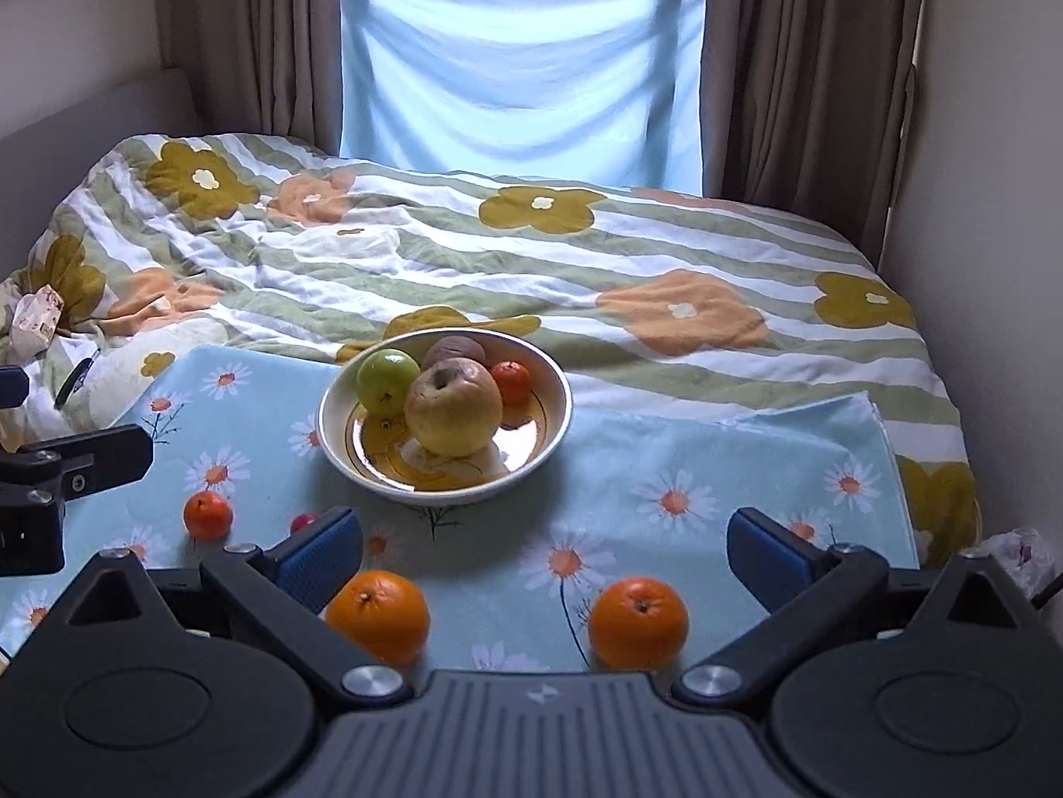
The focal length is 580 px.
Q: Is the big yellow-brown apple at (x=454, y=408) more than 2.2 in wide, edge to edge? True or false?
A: true
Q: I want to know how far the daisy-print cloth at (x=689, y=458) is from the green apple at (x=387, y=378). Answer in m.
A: 0.245 m
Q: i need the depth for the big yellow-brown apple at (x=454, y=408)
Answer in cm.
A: 39.5 cm
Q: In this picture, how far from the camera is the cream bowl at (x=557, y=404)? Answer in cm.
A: 45.9 cm
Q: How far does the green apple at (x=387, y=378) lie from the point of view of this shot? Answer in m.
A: 0.440 m
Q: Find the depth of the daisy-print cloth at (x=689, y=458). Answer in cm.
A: 44.4 cm
